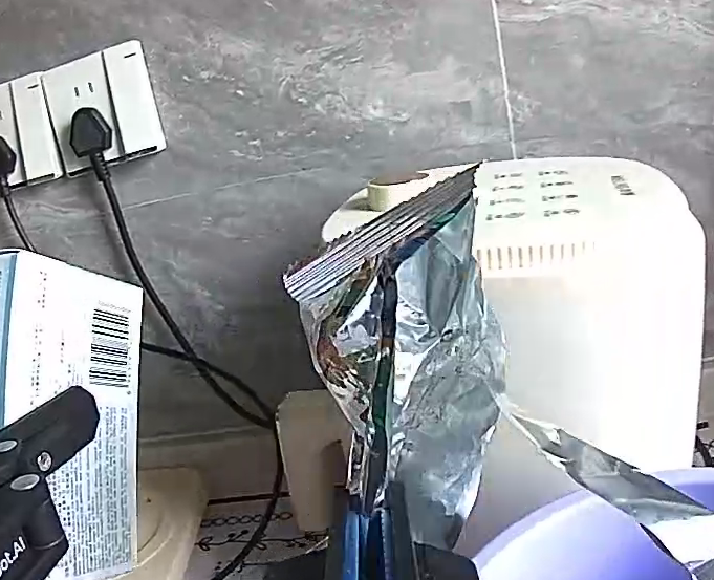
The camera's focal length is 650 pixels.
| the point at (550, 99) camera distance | 0.45 meters. |
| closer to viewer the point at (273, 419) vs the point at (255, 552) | The point at (255, 552). |
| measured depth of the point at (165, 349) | 0.52 meters. |
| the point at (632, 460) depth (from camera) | 0.28 meters. |
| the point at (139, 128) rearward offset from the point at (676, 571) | 0.22 meters. |
